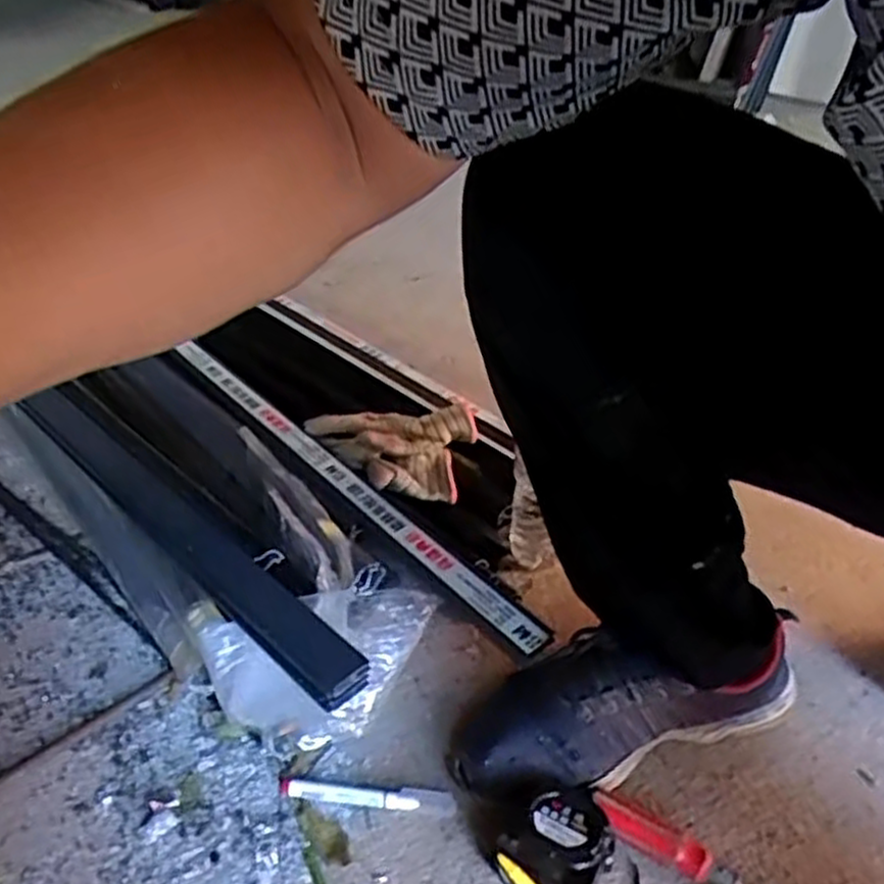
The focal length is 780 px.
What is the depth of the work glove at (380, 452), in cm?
89.5
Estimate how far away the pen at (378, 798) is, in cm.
59.5
